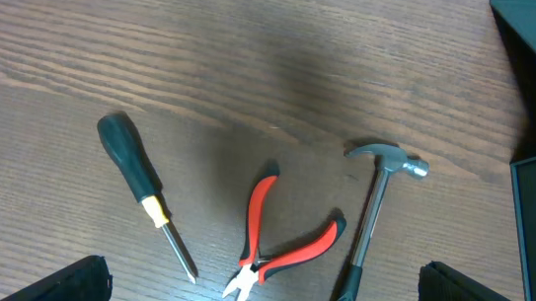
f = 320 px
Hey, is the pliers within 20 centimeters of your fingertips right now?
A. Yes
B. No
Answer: A. Yes
